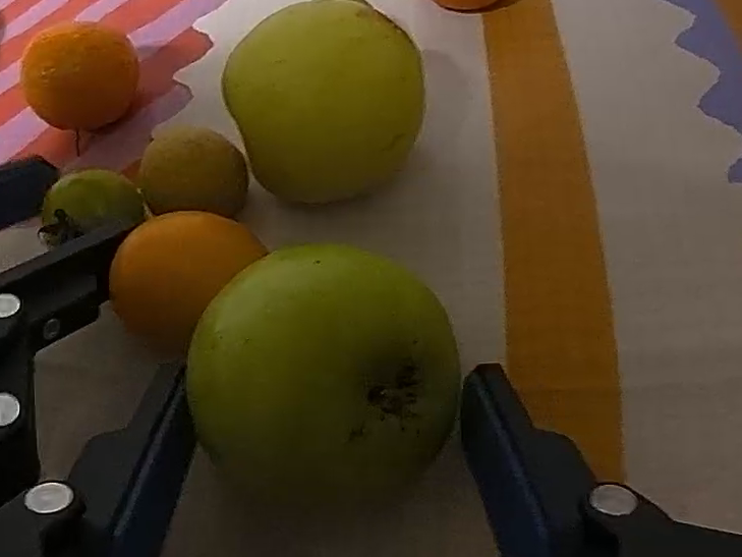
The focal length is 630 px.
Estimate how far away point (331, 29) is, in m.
0.137
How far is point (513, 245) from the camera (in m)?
0.145
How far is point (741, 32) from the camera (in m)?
0.170
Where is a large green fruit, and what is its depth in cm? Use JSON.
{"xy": [323, 86], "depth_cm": 13.4}
